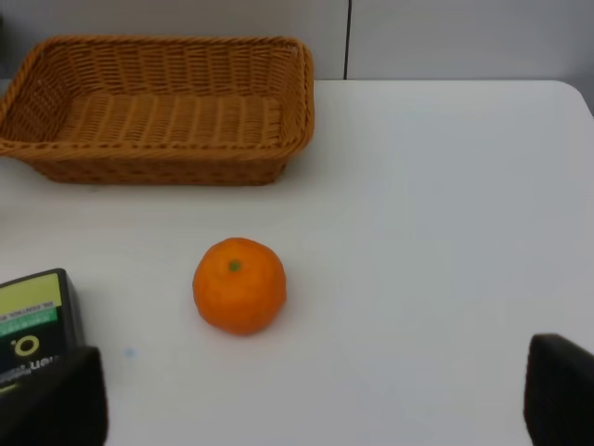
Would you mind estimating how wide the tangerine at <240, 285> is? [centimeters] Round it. I'd estimate 7 centimeters.
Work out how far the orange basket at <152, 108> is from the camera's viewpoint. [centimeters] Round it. Close to 64 centimeters.
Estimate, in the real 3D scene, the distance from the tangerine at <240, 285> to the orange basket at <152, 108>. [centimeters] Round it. Close to 32 centimeters.
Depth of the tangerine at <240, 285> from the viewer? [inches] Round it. Its depth is about 16 inches.
